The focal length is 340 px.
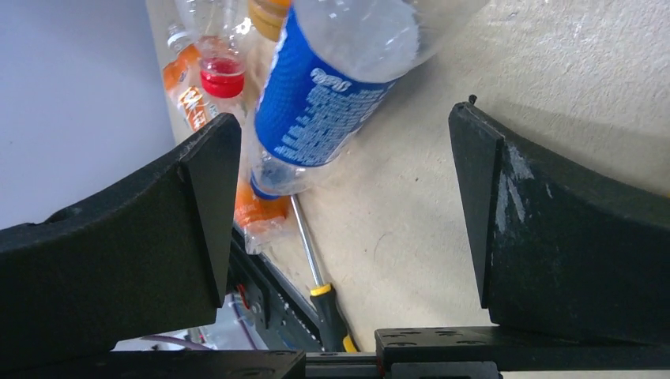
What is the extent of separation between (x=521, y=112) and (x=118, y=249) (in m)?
0.14

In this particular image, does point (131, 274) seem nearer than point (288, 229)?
Yes

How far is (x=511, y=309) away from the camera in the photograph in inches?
3.78

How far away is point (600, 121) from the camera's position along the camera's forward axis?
4.52 inches

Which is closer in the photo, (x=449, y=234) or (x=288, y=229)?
(x=449, y=234)

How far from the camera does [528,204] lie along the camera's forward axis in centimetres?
8.3

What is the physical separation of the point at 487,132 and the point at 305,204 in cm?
17.1

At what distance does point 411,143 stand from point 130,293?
141 millimetres

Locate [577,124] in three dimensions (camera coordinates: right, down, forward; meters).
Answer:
(0.083, -0.024, 0.120)

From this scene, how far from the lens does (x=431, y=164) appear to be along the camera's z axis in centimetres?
16.8

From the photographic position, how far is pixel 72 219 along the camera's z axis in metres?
0.07

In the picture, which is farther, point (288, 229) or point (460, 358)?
point (288, 229)

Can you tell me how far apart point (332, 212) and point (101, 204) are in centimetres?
16.4

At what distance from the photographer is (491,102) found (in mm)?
142

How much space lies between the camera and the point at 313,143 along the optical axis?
0.16 meters

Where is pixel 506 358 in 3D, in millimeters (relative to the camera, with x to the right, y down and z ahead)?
(34, 34, 70)

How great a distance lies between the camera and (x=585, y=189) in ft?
0.23
